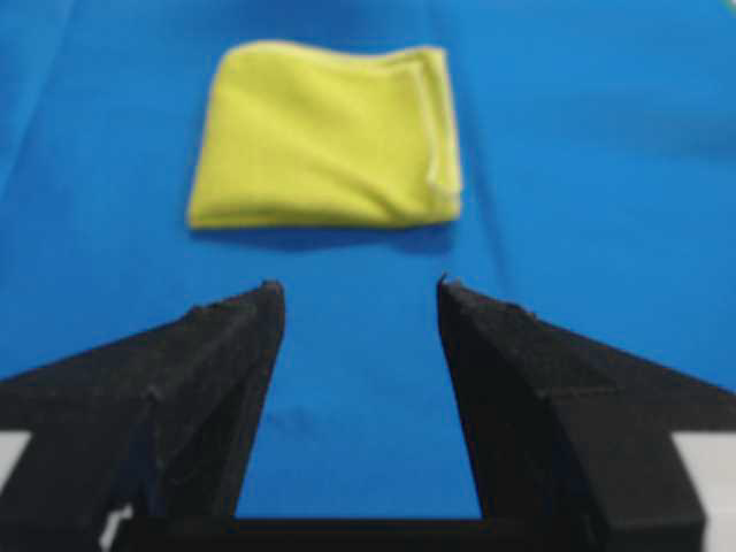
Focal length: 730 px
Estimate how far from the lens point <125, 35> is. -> around 51.4 centimeters
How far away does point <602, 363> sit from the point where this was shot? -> around 9.4 centimeters
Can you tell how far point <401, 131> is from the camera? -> around 44.0 centimeters
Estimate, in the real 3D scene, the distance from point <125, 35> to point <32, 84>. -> around 7.6 centimeters
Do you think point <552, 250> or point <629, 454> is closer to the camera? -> point <629, 454>
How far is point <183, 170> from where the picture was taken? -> around 43.4 centimeters
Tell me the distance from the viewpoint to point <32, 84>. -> around 47.7 centimeters
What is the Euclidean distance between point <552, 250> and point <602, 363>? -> around 31.6 centimeters
